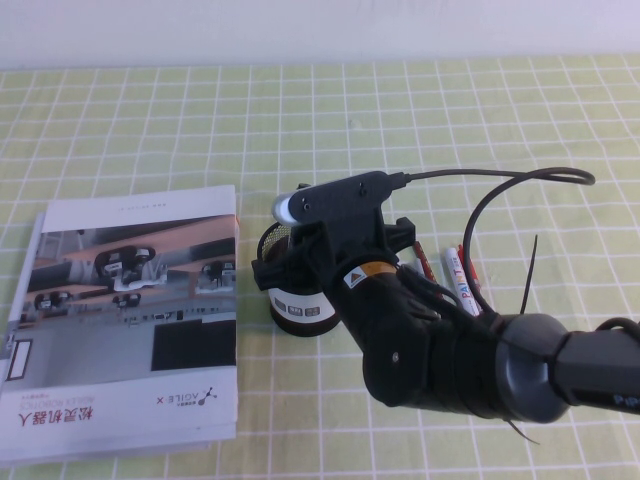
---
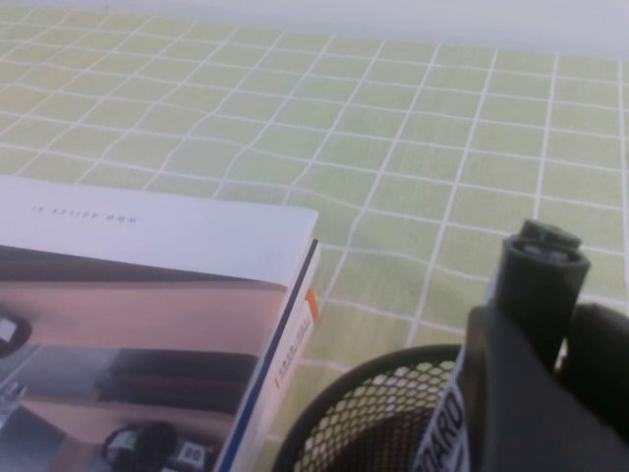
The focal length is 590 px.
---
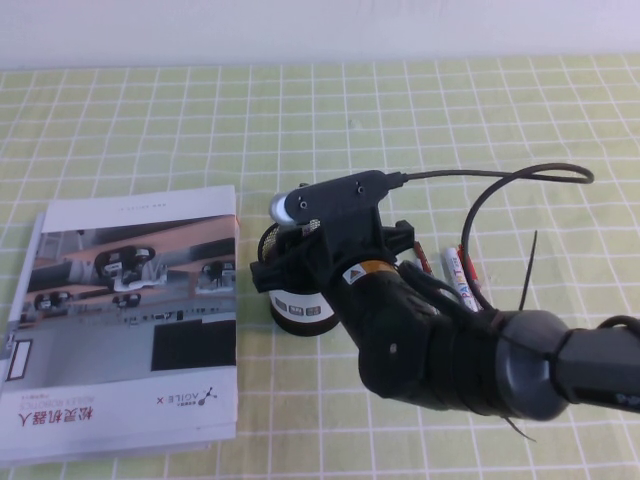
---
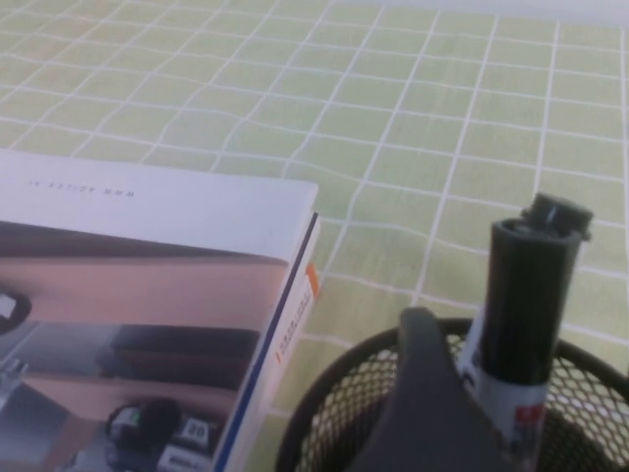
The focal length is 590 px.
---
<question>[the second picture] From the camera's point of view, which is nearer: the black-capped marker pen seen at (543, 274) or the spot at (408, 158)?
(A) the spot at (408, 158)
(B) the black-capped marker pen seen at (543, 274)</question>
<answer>(B)</answer>
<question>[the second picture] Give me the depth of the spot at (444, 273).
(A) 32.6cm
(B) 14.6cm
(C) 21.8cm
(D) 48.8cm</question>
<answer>(A)</answer>
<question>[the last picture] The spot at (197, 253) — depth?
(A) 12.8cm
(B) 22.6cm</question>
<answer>(B)</answer>
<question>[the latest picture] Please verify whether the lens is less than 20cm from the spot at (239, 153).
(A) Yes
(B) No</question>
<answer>(B)</answer>
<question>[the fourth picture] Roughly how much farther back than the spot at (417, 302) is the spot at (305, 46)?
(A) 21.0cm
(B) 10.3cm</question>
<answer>(A)</answer>
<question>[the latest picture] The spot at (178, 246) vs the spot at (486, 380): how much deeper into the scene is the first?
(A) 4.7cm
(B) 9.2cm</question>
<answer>(B)</answer>
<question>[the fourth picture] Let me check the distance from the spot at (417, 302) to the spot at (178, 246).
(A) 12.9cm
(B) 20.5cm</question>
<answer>(A)</answer>
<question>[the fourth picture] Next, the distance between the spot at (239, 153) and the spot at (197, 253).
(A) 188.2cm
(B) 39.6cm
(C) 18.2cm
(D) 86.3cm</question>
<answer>(C)</answer>
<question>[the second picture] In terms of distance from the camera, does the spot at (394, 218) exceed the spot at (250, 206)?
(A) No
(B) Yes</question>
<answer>(B)</answer>
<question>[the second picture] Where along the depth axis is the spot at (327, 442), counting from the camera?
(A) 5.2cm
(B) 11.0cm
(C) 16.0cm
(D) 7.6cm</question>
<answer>(C)</answer>
